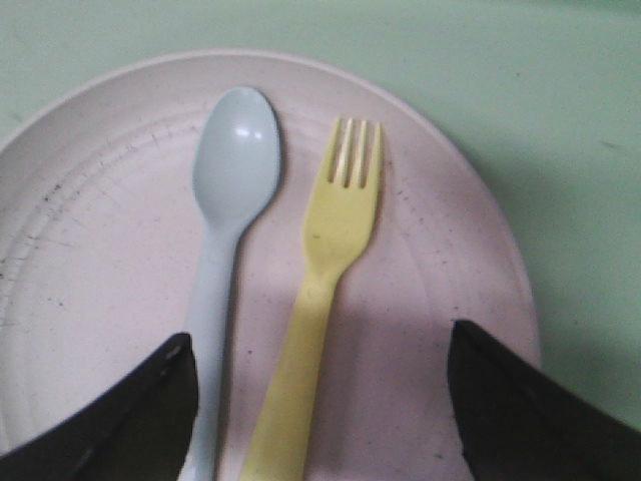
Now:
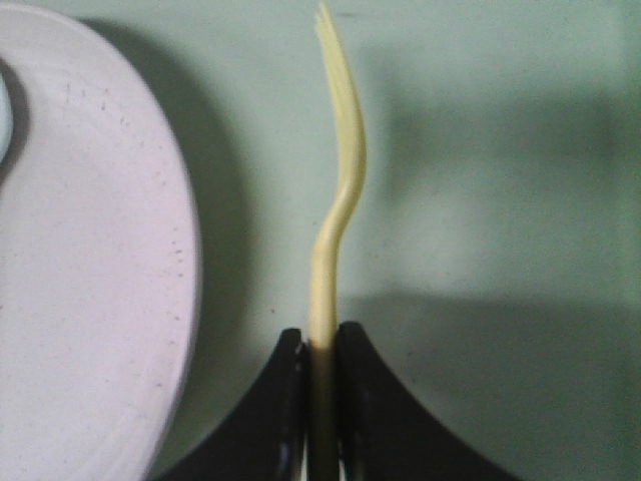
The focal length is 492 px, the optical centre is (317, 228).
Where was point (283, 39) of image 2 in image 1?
[549, 150]
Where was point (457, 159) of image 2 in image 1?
out of view
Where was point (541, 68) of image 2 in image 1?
out of view
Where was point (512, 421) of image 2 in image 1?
out of view
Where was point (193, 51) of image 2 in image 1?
[459, 140]
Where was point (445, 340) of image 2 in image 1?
out of view
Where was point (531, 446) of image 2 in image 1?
out of view
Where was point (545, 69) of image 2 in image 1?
out of view
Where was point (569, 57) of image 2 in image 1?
out of view
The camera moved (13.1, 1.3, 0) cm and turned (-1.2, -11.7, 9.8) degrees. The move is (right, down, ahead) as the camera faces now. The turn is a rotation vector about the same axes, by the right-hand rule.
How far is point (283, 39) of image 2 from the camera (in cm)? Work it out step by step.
Match in image 1: (549, 150)
Lens distortion: small
With the camera's turn undone = (549, 150) rotated by (1.2, 11.7, -9.8) degrees = (667, 76)
Disparity in x = 667 - 283 = 384 px
Pixels from centre = 667 - 317 = 350 px
Depth = (focal length · move right - pixels from centre · move ahead) / disparity = (492 · 13.1 - 350 · 0) / 384 = (6445.2 - 0) / 384 = 6445.2 / 384 = 16.8 cm
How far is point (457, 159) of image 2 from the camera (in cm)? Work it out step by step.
Match in image 1: out of view, so can't triangulate
Depth by eye ≈ 14.6 cm
